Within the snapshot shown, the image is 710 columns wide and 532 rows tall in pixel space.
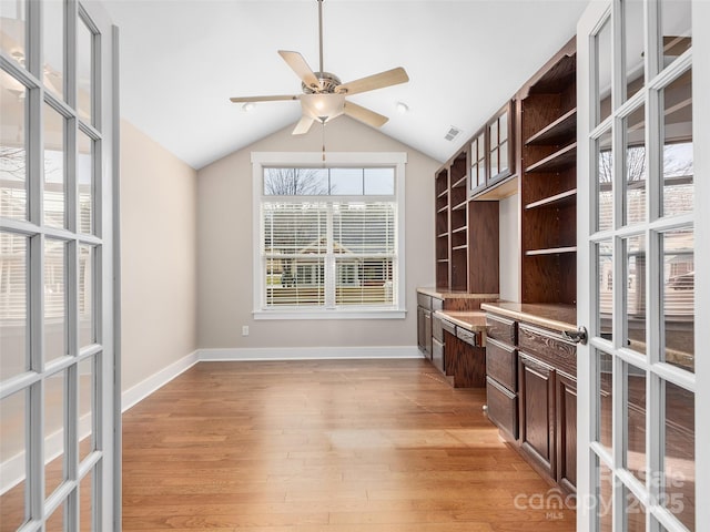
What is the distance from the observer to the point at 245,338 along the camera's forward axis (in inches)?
221

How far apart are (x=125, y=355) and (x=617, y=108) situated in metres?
3.80

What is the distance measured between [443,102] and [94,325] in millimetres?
3630

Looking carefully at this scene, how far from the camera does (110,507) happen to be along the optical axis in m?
1.37

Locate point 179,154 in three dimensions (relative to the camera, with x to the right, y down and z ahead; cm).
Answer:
(-191, -121, 484)

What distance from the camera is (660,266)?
1003 mm

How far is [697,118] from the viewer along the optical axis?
86cm

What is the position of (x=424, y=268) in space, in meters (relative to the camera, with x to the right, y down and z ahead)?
(0.89, 0.04, 5.72)

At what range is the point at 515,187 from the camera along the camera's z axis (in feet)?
11.8

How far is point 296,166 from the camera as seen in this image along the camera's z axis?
571cm

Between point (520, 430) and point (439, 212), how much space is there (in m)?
3.36

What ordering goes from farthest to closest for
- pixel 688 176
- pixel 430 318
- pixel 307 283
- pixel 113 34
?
pixel 307 283, pixel 430 318, pixel 113 34, pixel 688 176

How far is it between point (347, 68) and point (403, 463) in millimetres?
3462

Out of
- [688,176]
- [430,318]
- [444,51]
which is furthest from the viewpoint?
[430,318]

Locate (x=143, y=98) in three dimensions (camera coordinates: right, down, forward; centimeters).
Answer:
(-168, -133, 353)

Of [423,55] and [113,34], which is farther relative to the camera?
[423,55]

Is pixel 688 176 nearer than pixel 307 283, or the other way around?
pixel 688 176

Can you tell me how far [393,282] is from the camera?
5812mm

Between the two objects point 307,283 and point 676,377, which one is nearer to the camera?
point 676,377

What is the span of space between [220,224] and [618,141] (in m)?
5.04

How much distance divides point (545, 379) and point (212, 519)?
173cm

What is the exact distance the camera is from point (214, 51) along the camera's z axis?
11.3ft

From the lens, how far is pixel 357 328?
18.7 ft
